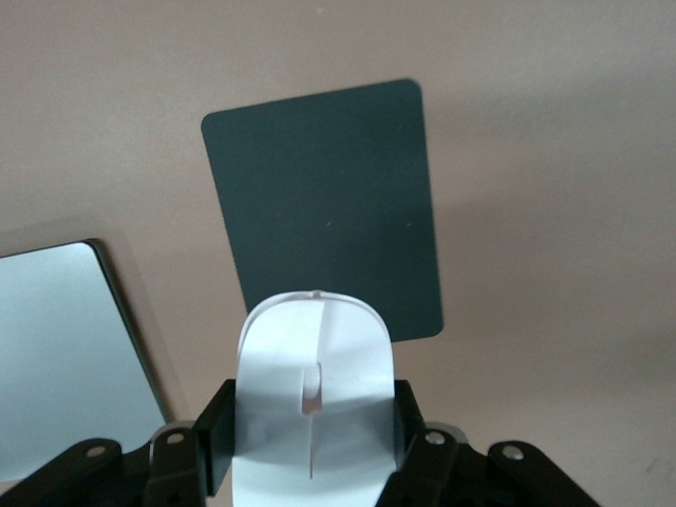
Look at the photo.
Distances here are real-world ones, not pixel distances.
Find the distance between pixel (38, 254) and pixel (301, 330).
The distance is about 29.7 centimeters.
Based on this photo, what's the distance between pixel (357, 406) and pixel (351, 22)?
That's roughly 25.7 centimeters.
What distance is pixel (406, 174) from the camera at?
31.3 centimeters, roughly.
